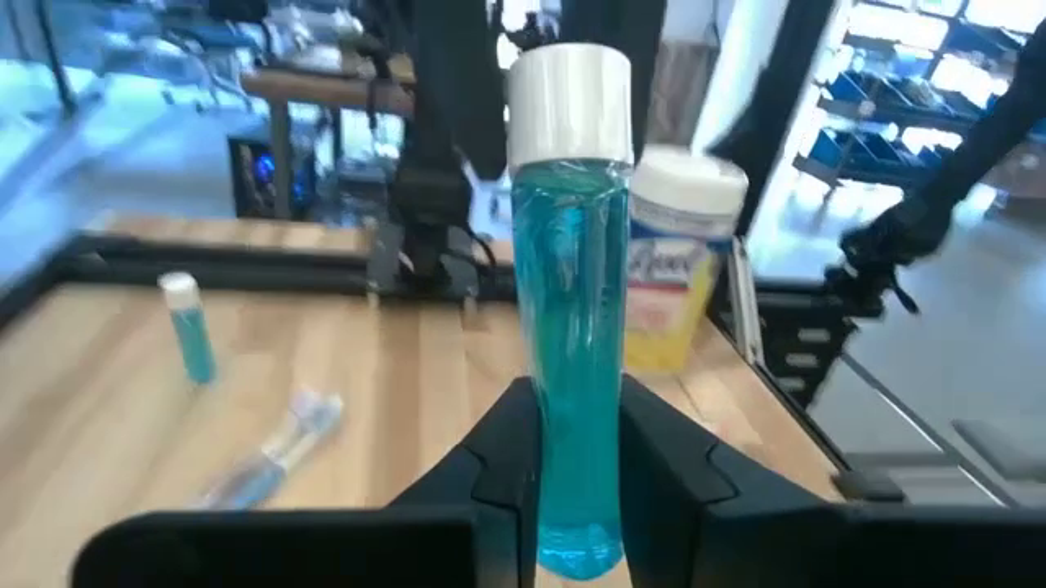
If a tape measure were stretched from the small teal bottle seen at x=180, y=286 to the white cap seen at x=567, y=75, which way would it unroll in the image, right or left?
right
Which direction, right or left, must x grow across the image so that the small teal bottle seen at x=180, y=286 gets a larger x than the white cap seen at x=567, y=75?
left
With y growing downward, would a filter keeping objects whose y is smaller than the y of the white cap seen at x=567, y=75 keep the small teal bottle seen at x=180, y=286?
no
